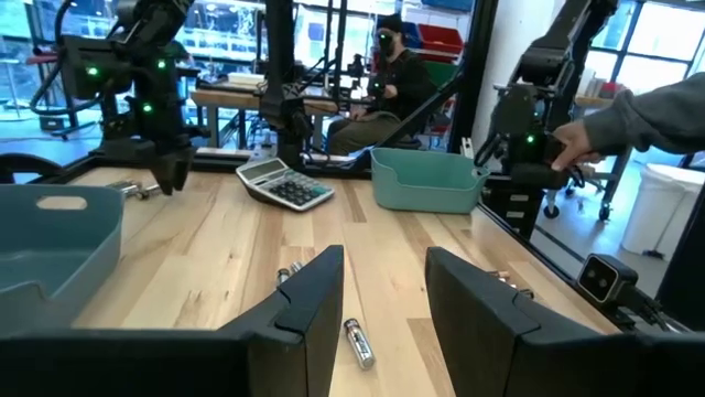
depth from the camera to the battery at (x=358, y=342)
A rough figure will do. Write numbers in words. three hundred nine millimetres
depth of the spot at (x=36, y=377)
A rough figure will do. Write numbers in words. thirty-six millimetres
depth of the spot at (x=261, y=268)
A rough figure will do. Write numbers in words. four hundred seventeen millimetres
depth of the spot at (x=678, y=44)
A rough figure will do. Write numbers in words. three thousand three hundred fourteen millimetres
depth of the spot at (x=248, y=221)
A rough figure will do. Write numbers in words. five hundred twenty-nine millimetres
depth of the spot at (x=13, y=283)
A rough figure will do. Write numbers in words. three hundred forty-two millimetres
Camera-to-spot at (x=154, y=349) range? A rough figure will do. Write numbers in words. thirty-five millimetres
